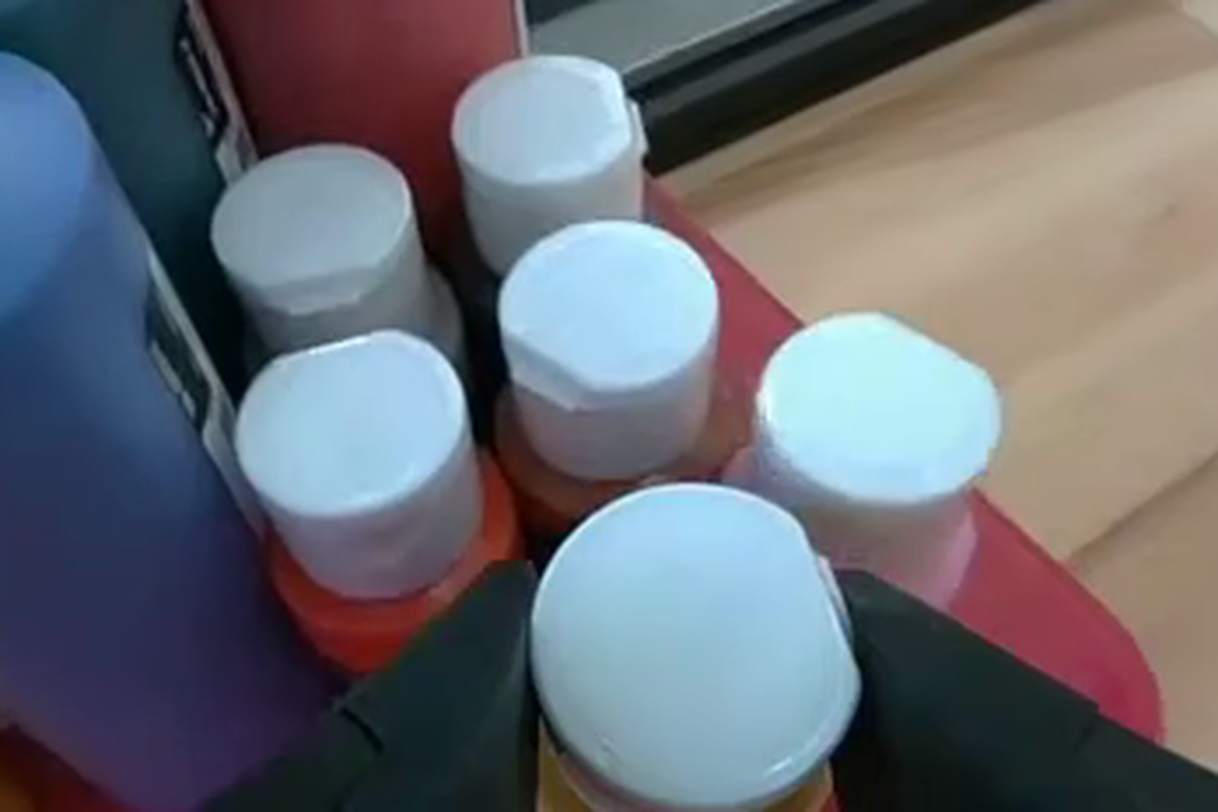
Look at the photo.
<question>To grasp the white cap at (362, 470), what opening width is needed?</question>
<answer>0.9 inches</answer>
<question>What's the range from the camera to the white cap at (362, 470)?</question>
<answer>5.0 inches</answer>
